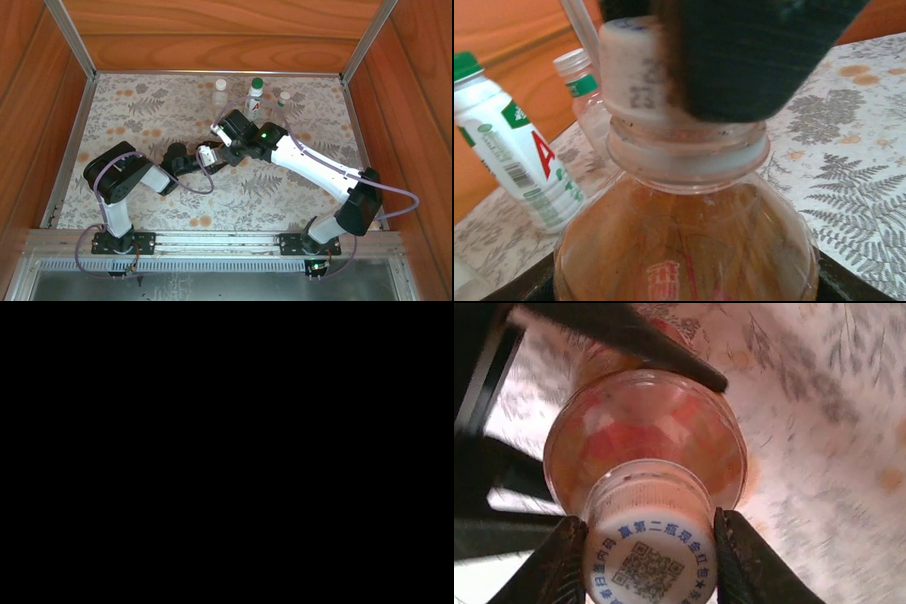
The white bottle cap at column 649, row 563 lies roughly 2.7 cm from the fingertips.
